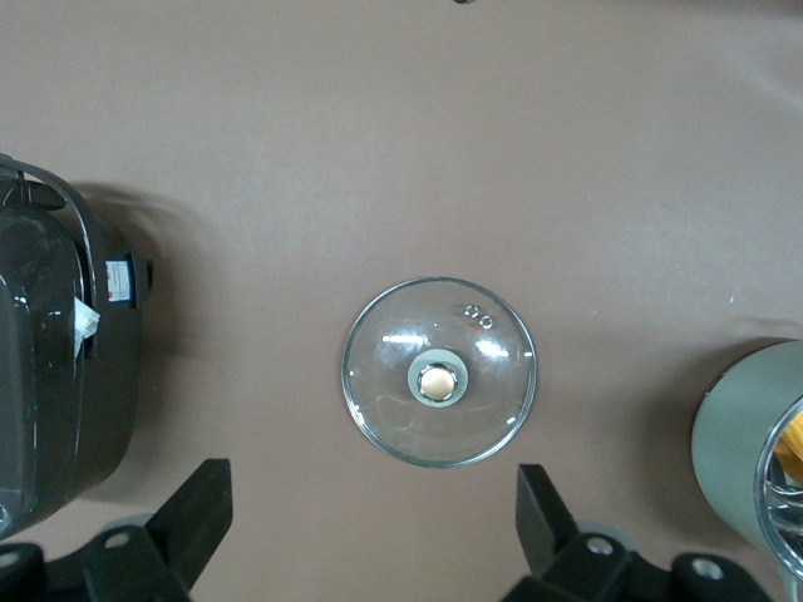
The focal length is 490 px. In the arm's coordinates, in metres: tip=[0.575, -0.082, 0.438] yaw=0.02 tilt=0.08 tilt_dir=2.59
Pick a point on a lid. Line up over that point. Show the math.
Lid: at (439, 373)
Where the gripper would land: (420, 339)
Error right in the image ≈ 0.023 m
Error up in the image ≈ -0.032 m
Image right, in the arm's axes = (cos(yaw), sin(yaw)) = (cos(0.02), sin(0.02)) = (1.000, 0.020)
Image up, in the arm's axes = (-sin(yaw), cos(yaw)) = (-0.020, 1.000)
Move = error right · image right + error up · image up = 0.023 · (1.000, 0.020) + (-0.032) · (-0.020, 1.000) = (0.024, -0.032) m
New position = tip + move = (0.575, -0.082) + (0.024, -0.032) = (0.599, -0.114) m
Length of the move = √(0.024² + (-0.032)²) = 0.040 m
Lined up before the move (within 0.02 m)? 0.040 ≥ 0.02, so no
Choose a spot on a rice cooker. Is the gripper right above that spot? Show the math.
Rice cooker: at (57, 401)
Where the gripper would land: (420, 339)
Error right in the image ≈ -0.347 m
Error up in the image ≈ -0.038 m
Image right, in the arm's axes = (cos(yaw), sin(yaw)) = (cos(0.02), sin(0.02)) = (1.000, 0.020)
Image up, in the arm's axes = (-sin(yaw), cos(yaw)) = (-0.020, 1.000)
Move = error right · image right + error up · image up = -0.347 · (1.000, 0.020) + (-0.038) · (-0.020, 1.000) = (-0.346, -0.045) m
New position = tip + move = (0.575, -0.082) + (-0.346, -0.045) = (0.229, -0.127) m
Length of the move = √((-0.346)² + (-0.045)²) = 0.349 m
Lined up (within 0.02 m)? 0.349 ≥ 0.02, so no
